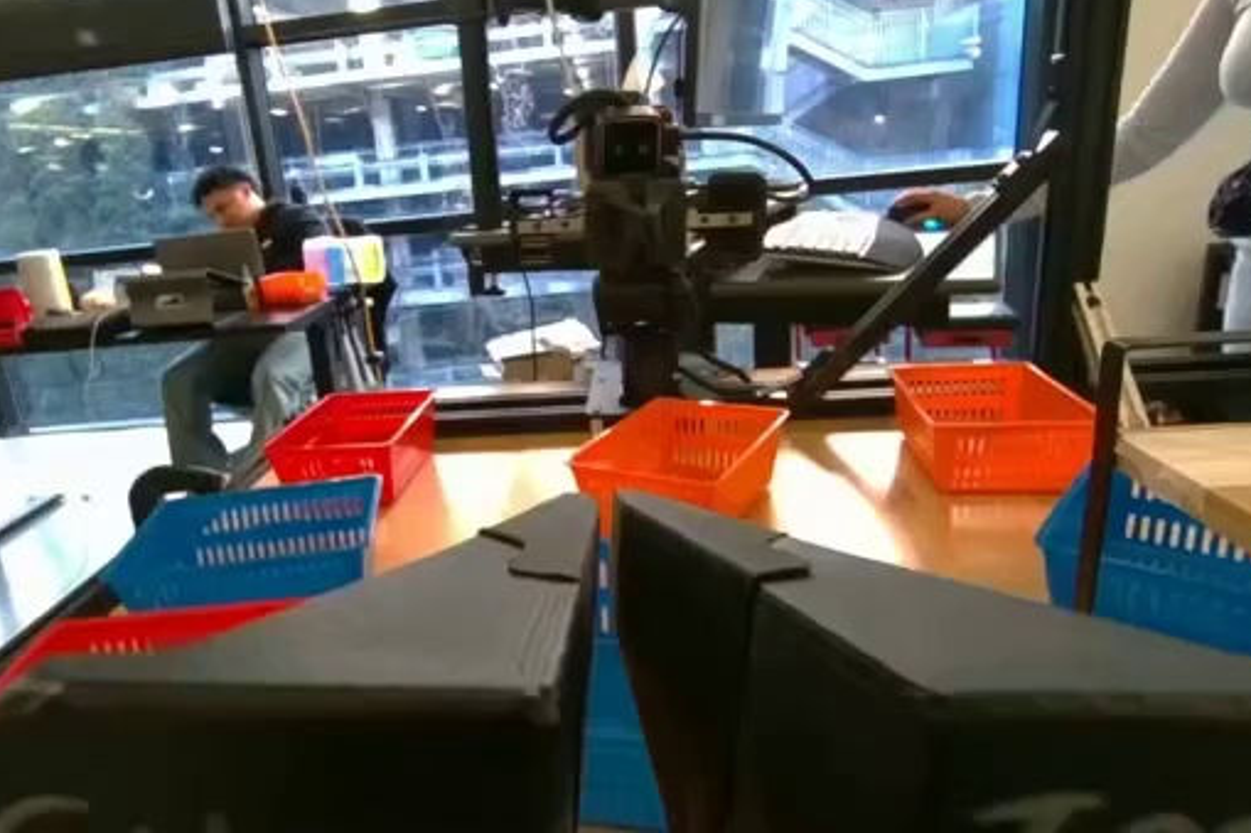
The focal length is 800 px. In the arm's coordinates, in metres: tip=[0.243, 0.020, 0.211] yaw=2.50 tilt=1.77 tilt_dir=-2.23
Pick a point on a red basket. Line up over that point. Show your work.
Red basket: pixel (124, 635)
Where the gripper would land: below the picture
Offset right in the picture: about -0.228 m
Offset up in the picture: about 0.279 m
Picture right, in the arm's axes = (cos(yaw), sin(yaw)) = (cos(2.50), sin(2.50)) = (-0.801, 0.598)
Picture up, in the arm's axes = (-sin(yaw), cos(yaw)) = (-0.598, -0.801)
Move = offset right * picture right + offset up * picture up = -0.228 * (-0.801, 0.598) + 0.279 * (-0.598, -0.801) = (0.016, -0.360) m
New position = tip + move = (0.243, 0.020) + (0.016, -0.360) = (0.259, -0.340) m
Length of the move = sqrt(0.016^2 + (-0.360)^2) = 0.360 m
Lined up already (within 0.02 m)? 0.360 >= 0.02, so no
